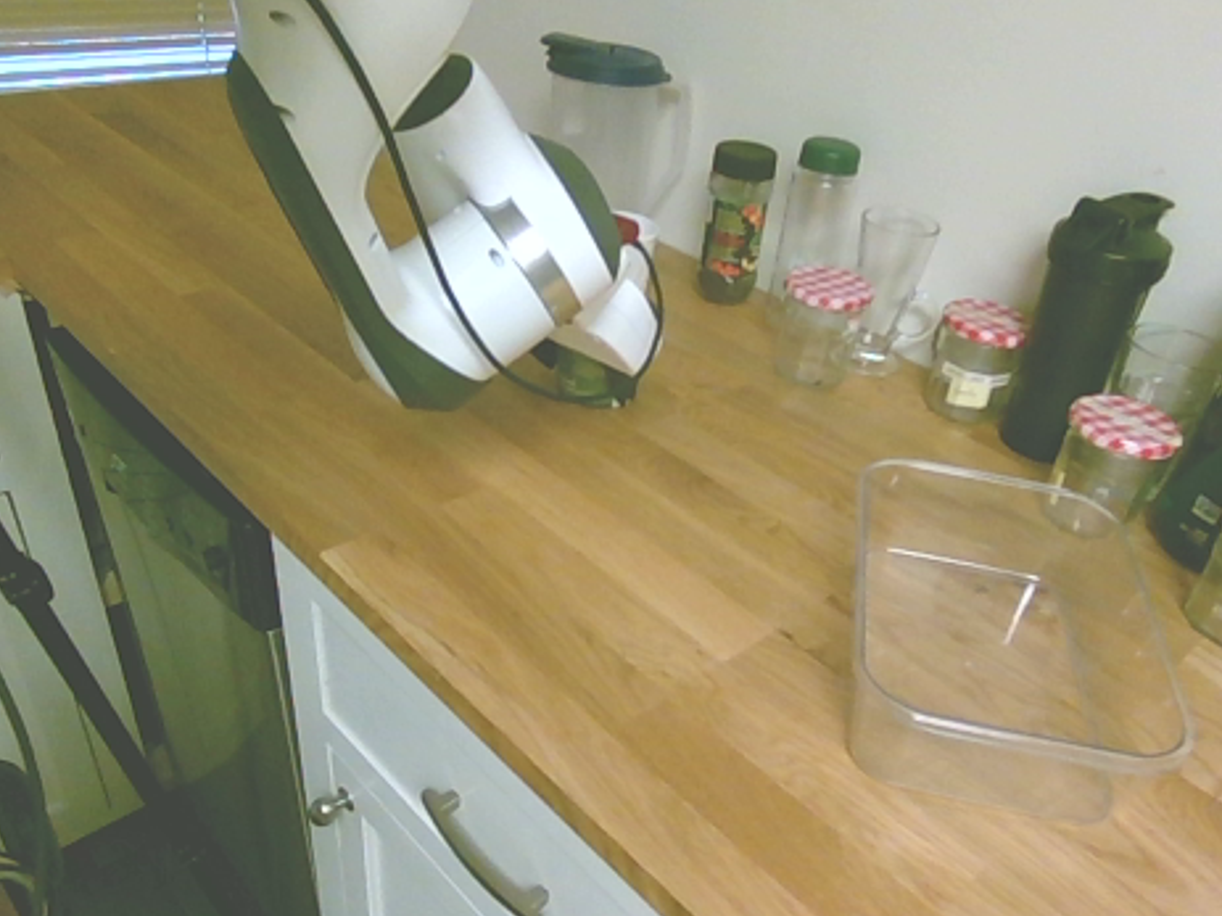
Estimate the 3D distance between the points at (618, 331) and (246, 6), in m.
0.358
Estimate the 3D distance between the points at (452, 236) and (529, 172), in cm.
9.1
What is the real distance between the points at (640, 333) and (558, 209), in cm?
10.6
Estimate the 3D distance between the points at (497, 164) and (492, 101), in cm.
3.6
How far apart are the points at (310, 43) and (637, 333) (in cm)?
34.3
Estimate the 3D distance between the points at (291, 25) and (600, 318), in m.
0.327
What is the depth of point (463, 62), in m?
0.623
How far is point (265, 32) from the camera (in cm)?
44.2
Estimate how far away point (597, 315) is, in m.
0.725
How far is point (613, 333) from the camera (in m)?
0.743
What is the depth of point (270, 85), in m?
0.473
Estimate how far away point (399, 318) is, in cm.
62.4
